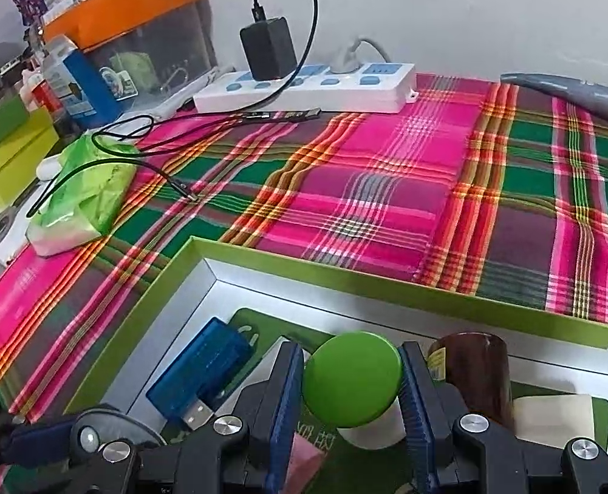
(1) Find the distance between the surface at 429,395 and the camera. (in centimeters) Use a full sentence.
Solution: Seen from the camera, the surface at 429,395 lies at a depth of 8.5 centimeters.
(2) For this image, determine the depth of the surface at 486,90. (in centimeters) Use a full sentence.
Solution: The camera sees the surface at 486,90 at a depth of 32.0 centimeters.
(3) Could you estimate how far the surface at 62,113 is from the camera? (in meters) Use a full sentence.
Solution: The camera is separated from the surface at 62,113 by 0.552 meters.
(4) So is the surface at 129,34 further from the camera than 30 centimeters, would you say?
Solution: yes
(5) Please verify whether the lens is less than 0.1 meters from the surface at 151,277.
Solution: no
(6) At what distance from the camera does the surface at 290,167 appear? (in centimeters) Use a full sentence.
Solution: Along the camera's viewing axis, the surface at 290,167 is 27.7 centimeters out.
